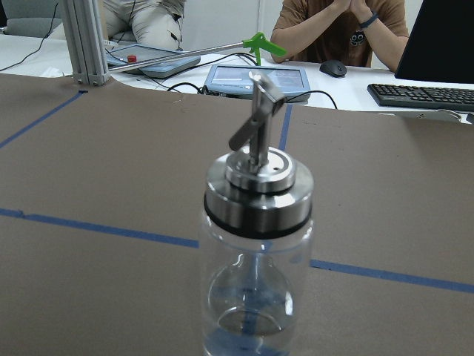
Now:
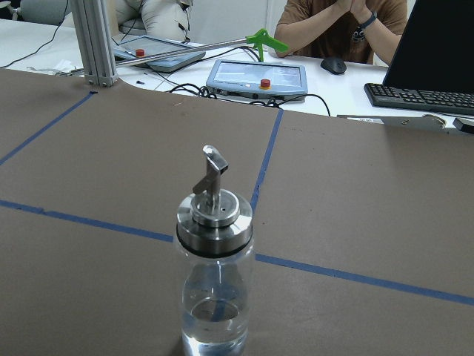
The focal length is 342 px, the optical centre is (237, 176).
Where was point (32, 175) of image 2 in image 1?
[11, 175]
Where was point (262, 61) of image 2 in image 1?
[260, 65]
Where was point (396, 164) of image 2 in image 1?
[424, 154]
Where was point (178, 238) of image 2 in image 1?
[208, 216]
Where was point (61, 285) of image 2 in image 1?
[43, 302]
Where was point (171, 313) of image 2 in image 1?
[186, 331]
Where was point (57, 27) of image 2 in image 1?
[44, 39]
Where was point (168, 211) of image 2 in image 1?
[173, 210]
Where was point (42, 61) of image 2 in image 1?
[28, 70]
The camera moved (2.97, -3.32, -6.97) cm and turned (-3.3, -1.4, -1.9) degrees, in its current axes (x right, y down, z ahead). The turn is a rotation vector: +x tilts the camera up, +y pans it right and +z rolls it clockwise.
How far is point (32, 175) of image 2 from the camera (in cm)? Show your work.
Match in image 1: (11, 175)
Lens distortion: small
With the camera's turn undone = (11, 175) rotated by (3.3, 1.4, 1.9) degrees = (23, 148)
Disparity in y = 148 − 175 = -27 px
Pixels from centre = 148 − 176 = -28 px
Depth = (focal length × move down − pixels from centre × move ahead) / disparity = (342 × (-3.32) − (-28) × (-6.97)) / (-27) = (-1135.44 − 195.16) / (-27) = -1330.6 / (-27) = 49.3 cm
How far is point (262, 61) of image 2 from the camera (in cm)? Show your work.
Match in image 1: (260, 65)
Lens distortion: small
With the camera's turn undone = (260, 65) rotated by (3.3, 1.4, 1.9) degrees = (273, 44)
Disparity in y = 44 − 61 = -17 px
Pixels from centre = 44 − 176 = -132 px
Depth = (focal length × move down − pixels from centre × move ahead) / disparity = (342 × (-3.32) − (-132) × (-6.97)) / (-17) = (-1135.44 − 920.04) / (-17) = -2055.48 / (-17) = 120.9 cm
